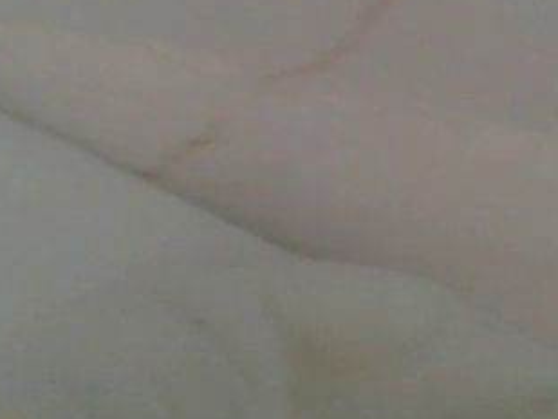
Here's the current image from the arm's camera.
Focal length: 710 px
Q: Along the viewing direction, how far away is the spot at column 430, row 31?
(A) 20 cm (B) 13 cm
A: (B)
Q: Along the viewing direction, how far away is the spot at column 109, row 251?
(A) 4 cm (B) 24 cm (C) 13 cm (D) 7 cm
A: (C)
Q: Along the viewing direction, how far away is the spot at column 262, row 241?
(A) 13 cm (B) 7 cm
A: (A)
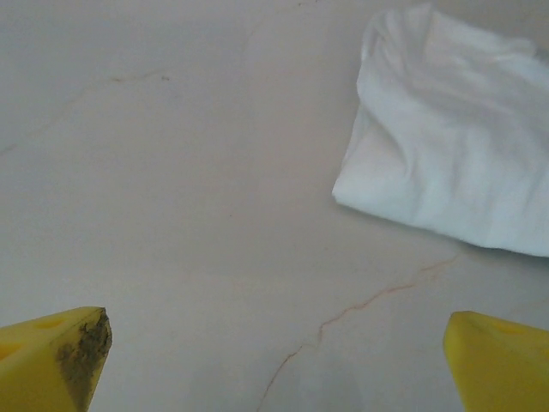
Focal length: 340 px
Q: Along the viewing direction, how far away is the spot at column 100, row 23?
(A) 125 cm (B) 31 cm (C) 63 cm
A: (B)
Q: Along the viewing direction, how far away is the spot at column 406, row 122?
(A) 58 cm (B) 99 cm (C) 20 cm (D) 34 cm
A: (C)
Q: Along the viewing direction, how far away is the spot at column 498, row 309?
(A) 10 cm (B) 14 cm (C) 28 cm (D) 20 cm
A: (D)
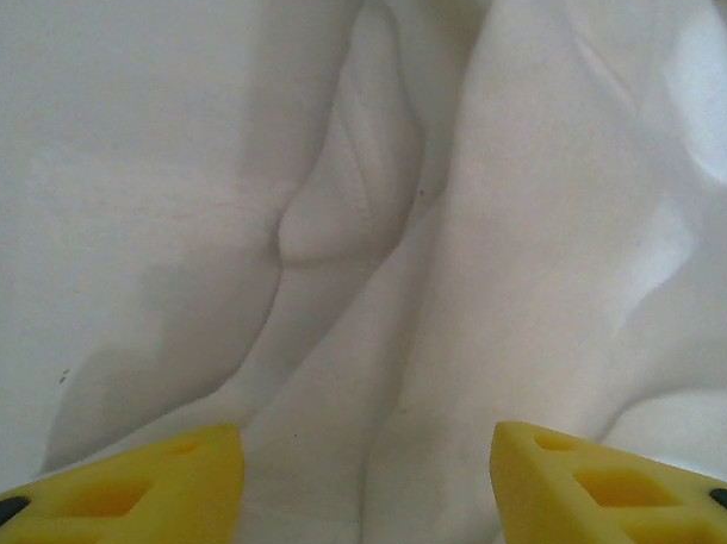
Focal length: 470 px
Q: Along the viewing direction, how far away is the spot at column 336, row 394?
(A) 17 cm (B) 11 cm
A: (B)
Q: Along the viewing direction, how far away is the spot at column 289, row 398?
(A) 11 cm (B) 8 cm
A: (A)
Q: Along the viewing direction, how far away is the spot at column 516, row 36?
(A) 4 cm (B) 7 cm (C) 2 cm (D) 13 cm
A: (D)
